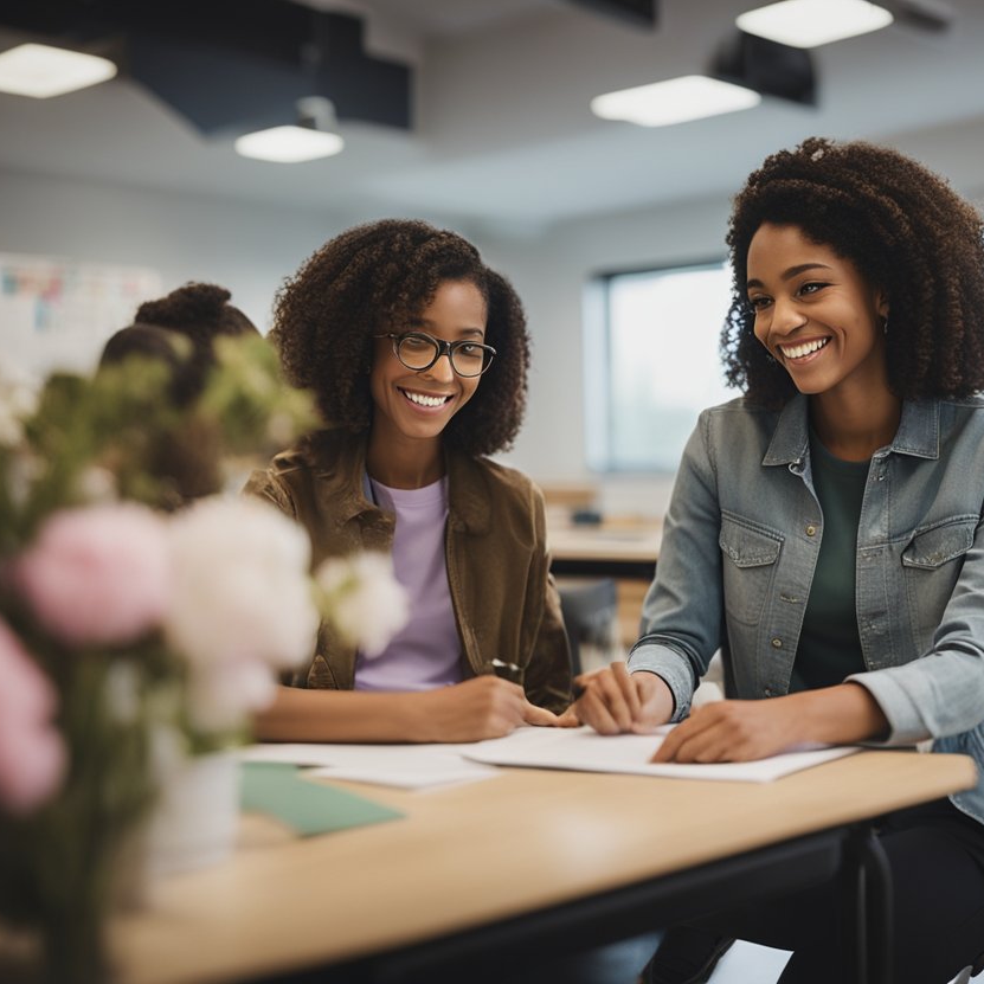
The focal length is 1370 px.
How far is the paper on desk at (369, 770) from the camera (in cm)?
130.4
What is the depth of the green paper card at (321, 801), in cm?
107.9
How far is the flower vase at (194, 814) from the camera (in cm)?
88.3
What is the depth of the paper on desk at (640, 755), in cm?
130.4
